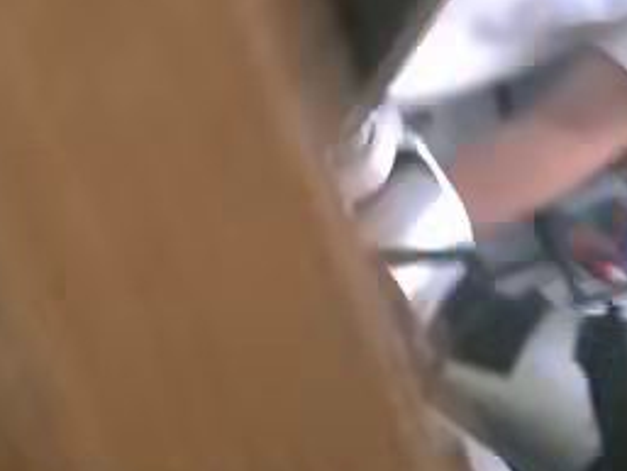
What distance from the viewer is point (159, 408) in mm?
62

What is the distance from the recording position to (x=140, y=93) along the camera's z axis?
5.9 cm

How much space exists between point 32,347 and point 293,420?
18 millimetres

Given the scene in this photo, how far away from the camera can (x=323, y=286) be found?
61 millimetres

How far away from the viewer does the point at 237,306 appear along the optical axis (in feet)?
0.201

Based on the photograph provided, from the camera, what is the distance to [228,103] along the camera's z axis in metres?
0.060

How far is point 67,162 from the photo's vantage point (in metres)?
0.060

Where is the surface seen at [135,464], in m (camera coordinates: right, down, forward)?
(-0.012, 0.015, 0.062)

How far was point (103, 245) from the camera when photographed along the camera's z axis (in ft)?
0.201

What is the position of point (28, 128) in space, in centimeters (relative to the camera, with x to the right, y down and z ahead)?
(-1.8, -0.7, 5.9)

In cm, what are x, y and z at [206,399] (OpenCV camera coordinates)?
(-0.7, 1.1, 6.3)

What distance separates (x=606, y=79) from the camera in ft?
2.895

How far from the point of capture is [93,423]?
0.204ft
